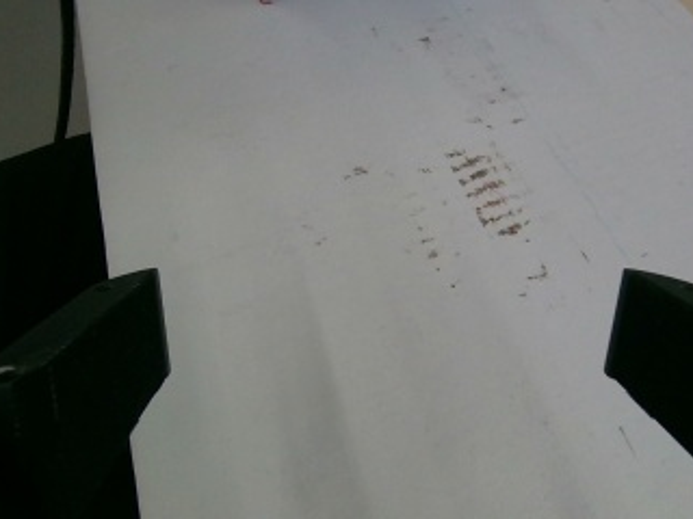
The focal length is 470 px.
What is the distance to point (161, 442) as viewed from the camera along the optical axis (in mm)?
230

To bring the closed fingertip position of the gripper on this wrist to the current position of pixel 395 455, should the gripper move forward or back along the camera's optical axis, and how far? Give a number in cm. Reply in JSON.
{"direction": "forward", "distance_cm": 12.0}

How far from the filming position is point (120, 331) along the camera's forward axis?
7.9 centimetres

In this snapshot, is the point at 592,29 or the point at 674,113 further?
the point at 592,29

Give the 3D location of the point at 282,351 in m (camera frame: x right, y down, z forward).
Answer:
(-0.034, 0.050, 0.253)

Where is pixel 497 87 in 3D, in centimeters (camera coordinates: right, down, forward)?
(11.3, -13.0, 35.4)

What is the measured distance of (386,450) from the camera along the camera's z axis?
233 mm

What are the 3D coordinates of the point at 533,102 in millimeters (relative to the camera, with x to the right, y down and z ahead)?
(139, -116, 348)

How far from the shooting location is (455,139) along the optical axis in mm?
328

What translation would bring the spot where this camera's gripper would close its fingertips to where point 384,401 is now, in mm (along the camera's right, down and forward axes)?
(11, 67, 132)

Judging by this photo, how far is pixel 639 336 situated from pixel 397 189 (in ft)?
0.74

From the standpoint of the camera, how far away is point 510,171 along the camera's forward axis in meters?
0.32

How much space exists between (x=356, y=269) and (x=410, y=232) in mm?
43

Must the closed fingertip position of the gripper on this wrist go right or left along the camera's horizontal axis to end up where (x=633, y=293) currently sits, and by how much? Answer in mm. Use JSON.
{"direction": "right", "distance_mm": 47}

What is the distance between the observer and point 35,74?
1.22 metres

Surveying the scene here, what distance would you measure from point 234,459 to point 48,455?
0.18 m

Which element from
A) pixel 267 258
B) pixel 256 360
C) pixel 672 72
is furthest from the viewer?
pixel 672 72

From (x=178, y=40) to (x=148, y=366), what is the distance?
1.127 ft

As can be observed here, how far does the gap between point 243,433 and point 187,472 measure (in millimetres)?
31

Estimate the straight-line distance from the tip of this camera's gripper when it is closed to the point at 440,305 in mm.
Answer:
165

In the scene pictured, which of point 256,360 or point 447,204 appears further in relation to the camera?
point 447,204

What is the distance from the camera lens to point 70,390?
6.5 cm

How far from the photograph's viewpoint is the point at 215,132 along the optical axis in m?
0.32

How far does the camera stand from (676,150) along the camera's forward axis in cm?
33.5

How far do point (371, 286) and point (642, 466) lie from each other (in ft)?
0.54

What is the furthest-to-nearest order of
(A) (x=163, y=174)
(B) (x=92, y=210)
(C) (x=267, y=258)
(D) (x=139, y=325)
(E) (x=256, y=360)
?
(B) (x=92, y=210)
(A) (x=163, y=174)
(C) (x=267, y=258)
(E) (x=256, y=360)
(D) (x=139, y=325)

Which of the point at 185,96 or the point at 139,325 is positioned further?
the point at 185,96
